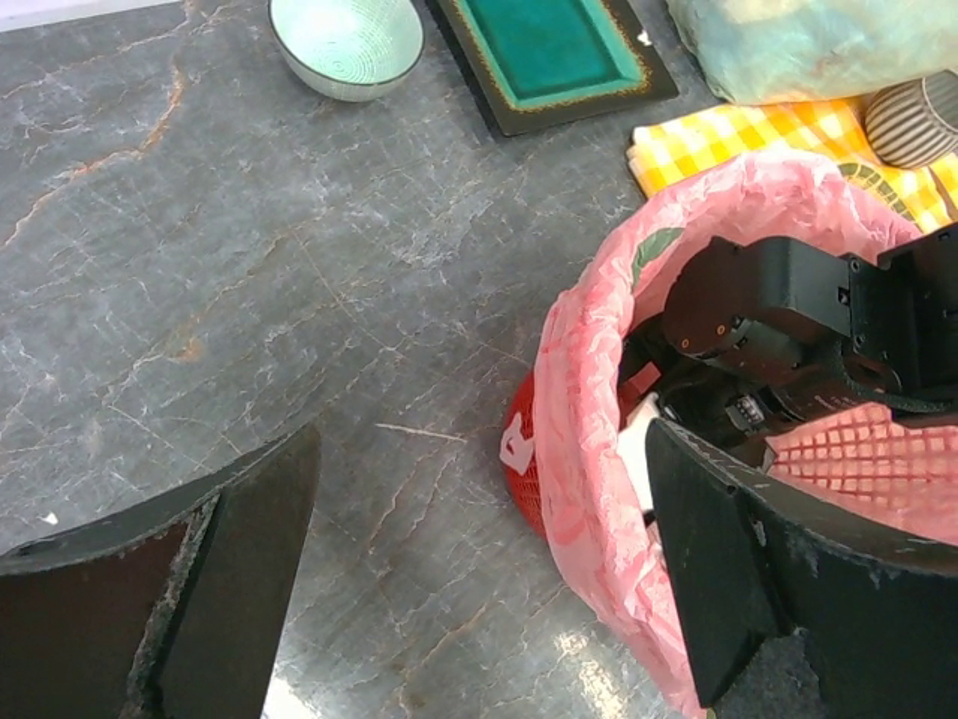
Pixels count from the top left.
The z-distance from the camera to the pink bag at (886,472) is 13.6 inches.
The TCP must translate sideways to align with the pink bag at (886,472), by 9.4 inches to the right.
